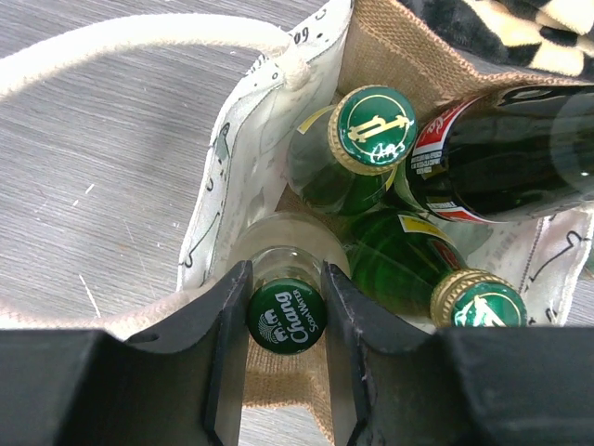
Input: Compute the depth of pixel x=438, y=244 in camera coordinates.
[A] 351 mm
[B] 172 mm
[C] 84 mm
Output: B
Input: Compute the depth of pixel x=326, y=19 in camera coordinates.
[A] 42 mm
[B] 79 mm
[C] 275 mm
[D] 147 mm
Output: D
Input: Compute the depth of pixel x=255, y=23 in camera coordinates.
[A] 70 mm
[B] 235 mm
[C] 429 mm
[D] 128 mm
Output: D
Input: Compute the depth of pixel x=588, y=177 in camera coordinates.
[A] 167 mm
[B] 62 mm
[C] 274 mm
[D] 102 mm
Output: D
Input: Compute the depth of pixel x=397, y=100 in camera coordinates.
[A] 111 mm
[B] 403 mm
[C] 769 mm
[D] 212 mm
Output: A
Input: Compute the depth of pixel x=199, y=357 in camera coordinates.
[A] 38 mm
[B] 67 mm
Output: B
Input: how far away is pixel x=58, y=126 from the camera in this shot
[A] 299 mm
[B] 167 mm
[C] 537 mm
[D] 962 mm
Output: A
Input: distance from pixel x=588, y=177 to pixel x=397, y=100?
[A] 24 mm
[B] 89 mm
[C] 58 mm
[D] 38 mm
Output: C
